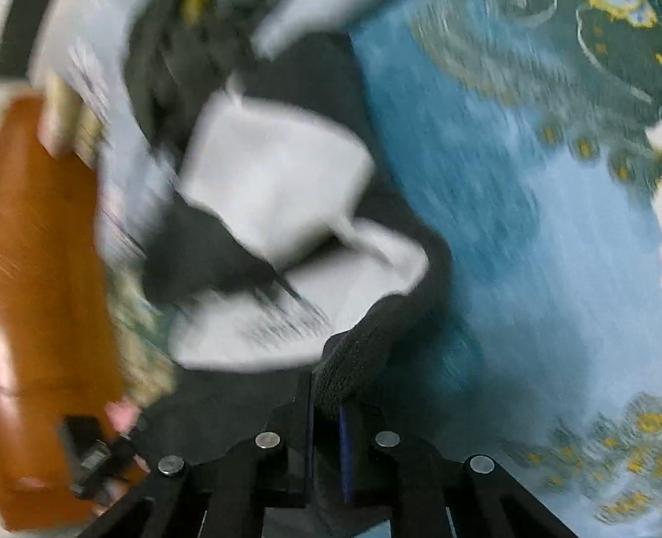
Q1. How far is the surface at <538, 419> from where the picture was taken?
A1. approx. 14.2 centimeters

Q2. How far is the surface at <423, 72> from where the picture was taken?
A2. approx. 19.6 centimeters

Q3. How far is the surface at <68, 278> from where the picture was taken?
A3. approx. 72.5 centimeters

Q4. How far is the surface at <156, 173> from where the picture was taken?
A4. approx. 38.6 centimeters

